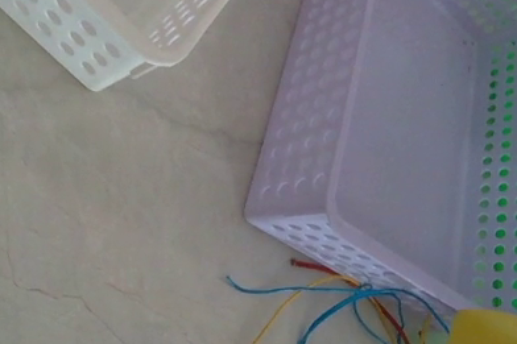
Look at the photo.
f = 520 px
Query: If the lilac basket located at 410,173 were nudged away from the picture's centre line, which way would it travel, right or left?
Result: right
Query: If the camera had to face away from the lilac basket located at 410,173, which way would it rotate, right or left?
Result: left
